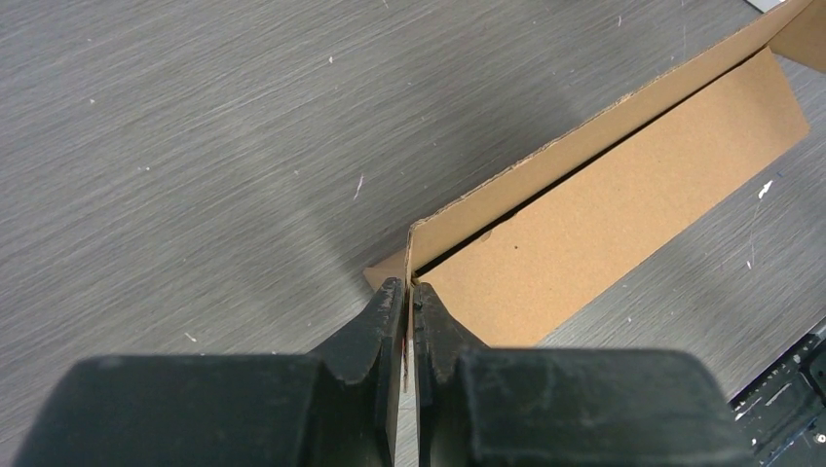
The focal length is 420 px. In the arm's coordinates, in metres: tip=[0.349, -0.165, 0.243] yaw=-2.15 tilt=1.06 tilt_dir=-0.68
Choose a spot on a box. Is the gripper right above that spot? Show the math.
Box: at (532, 243)
Going straight down, the gripper lands at: (363, 301)
Offset right in the image ~ 0.068 m
Offset up in the image ~ 0.023 m
Image right, in the arm's axes = (cos(yaw), sin(yaw)) = (cos(-2.15), sin(-2.15)) = (-0.547, -0.837)
Image up, in the arm's axes = (-sin(yaw), cos(yaw)) = (0.837, -0.547)
Move = offset right * image right + offset up * image up = 0.068 * (-0.547, -0.837) + 0.023 * (0.837, -0.547) = (-0.018, -0.069) m
New position = tip + move = (0.349, -0.165) + (-0.018, -0.069) = (0.331, -0.234) m
Distance to move = sqrt((-0.018)**2 + (-0.069)**2) = 0.071 m
Lined up (within 0.02 m)? 0.071 >= 0.02, so no
